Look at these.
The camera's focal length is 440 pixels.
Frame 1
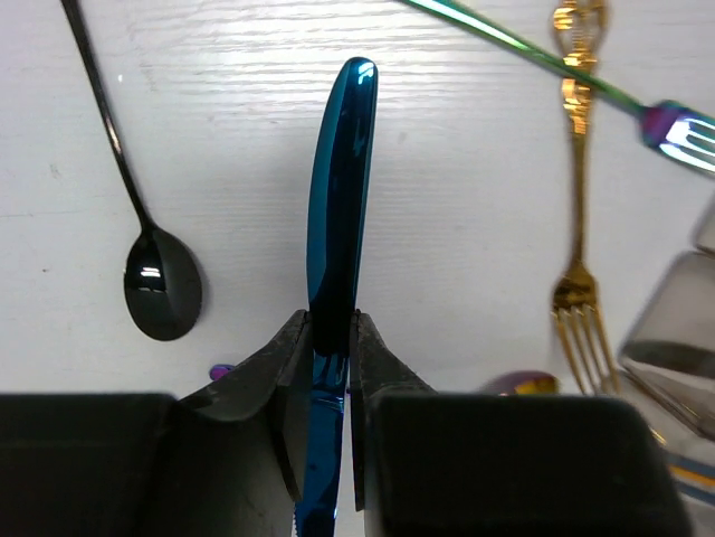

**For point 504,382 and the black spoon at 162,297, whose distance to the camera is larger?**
Point 504,382 is farther.

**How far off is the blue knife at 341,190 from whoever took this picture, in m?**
Depth: 0.126 metres.

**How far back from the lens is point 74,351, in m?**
About 0.240 metres.

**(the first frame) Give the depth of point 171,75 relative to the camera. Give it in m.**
0.198 metres or so.

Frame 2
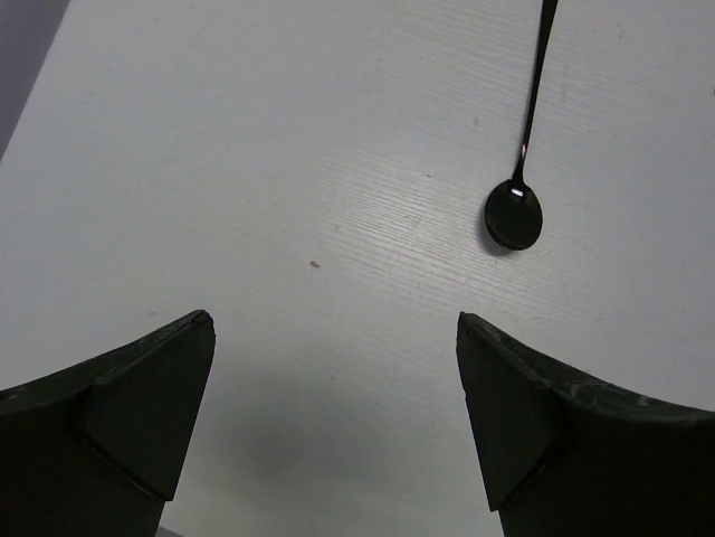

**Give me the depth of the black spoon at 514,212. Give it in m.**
I'd estimate 0.291 metres.

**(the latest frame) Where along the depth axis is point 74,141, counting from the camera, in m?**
Somewhere near 0.328 metres.

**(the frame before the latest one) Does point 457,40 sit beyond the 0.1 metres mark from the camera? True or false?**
true

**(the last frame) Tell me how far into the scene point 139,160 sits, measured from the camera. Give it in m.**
I'd say 0.324 metres.

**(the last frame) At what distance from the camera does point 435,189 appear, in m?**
0.309 metres or so.

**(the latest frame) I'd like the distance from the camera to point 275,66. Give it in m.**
Around 0.323 metres.

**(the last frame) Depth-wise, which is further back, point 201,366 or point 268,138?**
Point 268,138 sits farther back.

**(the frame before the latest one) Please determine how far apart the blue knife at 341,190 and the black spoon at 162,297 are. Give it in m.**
About 0.132 metres.

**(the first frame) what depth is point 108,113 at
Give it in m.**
Around 0.201 metres.

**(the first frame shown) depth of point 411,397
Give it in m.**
Somewhere near 0.035 metres.

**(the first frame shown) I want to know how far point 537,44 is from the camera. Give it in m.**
Close to 0.202 metres.

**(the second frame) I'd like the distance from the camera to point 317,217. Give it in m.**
Looks like 0.313 metres.

